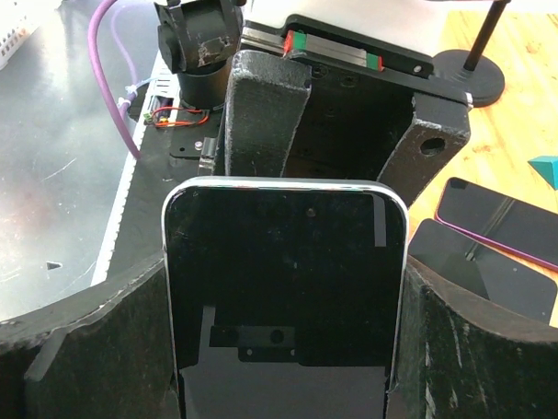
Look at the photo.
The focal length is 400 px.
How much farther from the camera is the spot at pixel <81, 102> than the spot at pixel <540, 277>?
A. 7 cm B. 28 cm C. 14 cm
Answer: C
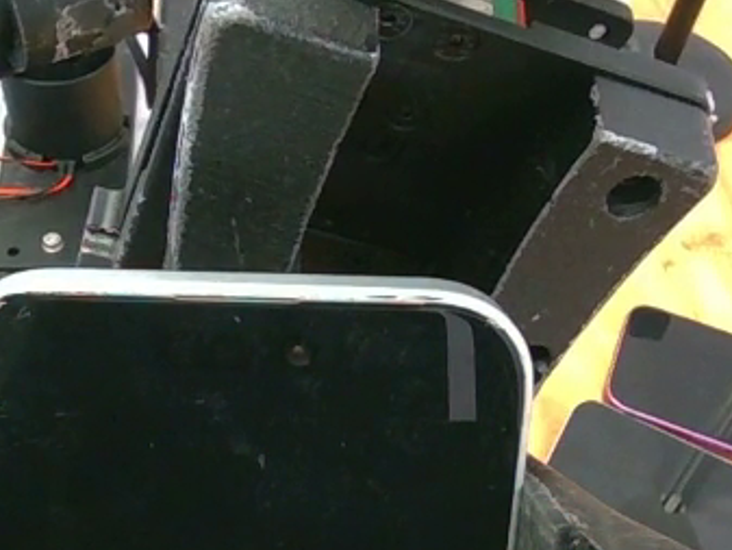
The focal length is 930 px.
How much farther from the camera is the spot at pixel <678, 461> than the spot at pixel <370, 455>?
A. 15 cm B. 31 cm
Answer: B
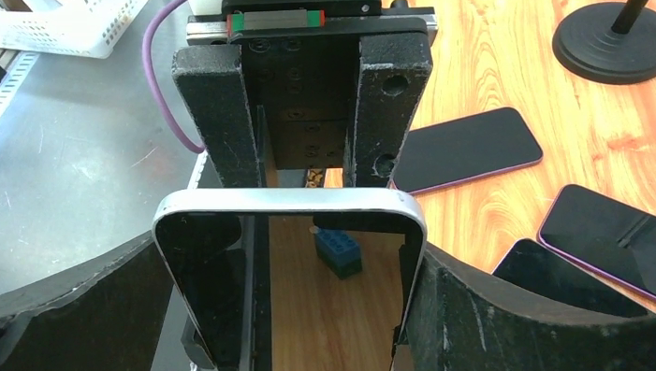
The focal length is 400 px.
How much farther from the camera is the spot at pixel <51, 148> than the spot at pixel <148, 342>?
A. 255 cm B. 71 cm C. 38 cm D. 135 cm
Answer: C
